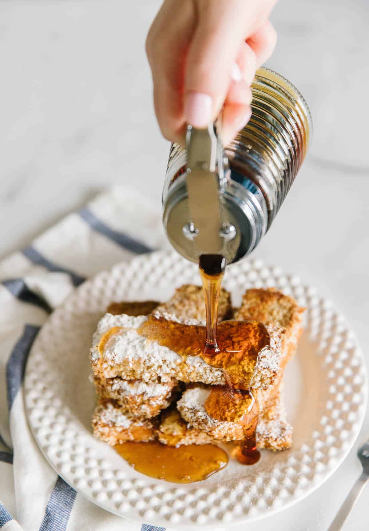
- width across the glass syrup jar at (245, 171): 6.9 centimeters
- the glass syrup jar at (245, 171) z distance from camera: 49.0 centimeters
